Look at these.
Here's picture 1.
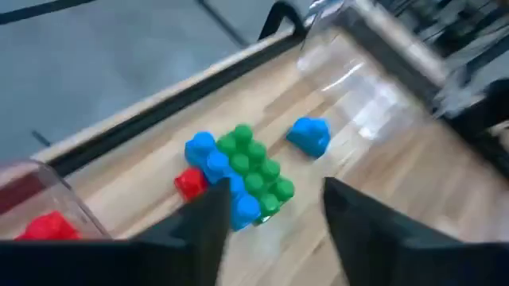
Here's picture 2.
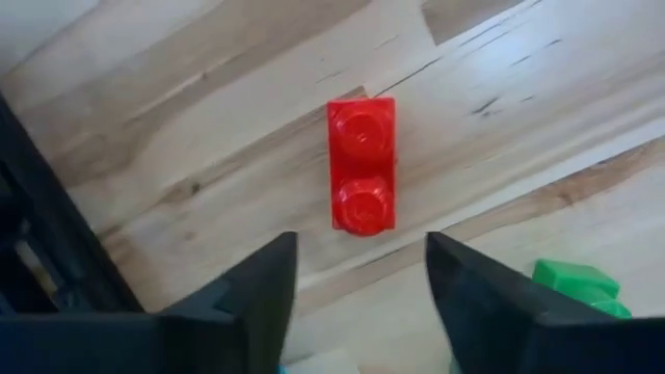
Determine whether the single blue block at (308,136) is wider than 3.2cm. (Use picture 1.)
Yes.

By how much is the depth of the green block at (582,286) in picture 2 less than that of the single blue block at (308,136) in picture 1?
23.1cm.

